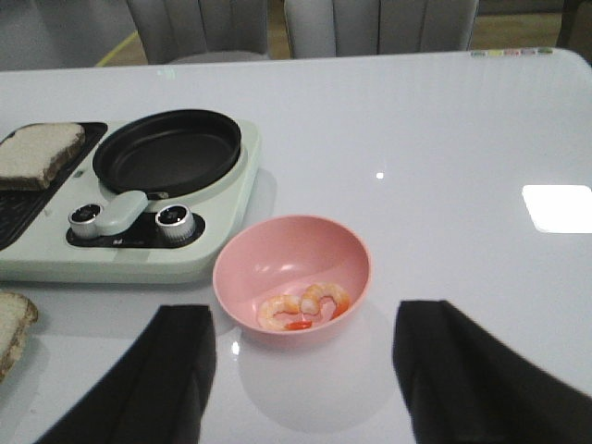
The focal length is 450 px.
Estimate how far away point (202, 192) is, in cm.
46.5
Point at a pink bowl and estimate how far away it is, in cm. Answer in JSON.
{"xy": [287, 253], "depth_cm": 42.7}
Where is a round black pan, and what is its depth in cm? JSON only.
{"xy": [171, 153], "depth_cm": 54.1}
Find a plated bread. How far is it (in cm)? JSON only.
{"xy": [40, 148], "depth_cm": 53.9}
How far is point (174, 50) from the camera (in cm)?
169.4
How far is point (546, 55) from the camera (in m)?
0.773
